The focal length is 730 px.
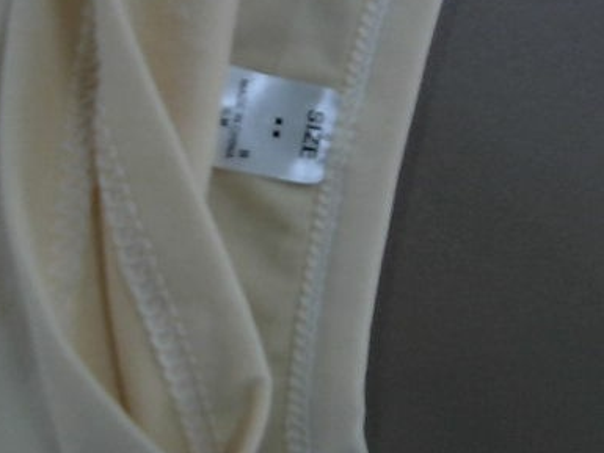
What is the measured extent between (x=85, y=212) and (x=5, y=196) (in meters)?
0.014

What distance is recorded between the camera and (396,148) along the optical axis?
0.493ft

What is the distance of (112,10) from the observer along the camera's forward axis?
0.137 meters

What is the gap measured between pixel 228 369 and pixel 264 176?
3.9 cm

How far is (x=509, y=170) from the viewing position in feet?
0.513

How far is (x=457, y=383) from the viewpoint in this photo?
0.521 ft

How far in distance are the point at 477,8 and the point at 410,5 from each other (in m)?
0.016

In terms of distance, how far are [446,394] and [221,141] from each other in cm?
7.3

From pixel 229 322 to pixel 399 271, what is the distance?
38mm

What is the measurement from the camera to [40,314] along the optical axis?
0.459 feet

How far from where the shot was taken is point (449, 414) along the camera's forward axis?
159 mm

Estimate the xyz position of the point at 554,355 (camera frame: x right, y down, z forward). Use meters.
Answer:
(0.056, 0.029, 0.161)

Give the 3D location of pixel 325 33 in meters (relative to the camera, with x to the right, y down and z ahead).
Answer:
(0.005, -0.040, 0.146)

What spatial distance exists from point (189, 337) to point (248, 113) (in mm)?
45

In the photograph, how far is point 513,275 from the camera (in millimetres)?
158

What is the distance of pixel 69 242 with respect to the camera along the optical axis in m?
0.143

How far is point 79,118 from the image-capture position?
0.142 metres

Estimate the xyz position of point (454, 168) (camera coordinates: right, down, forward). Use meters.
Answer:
(0.033, -0.013, 0.155)
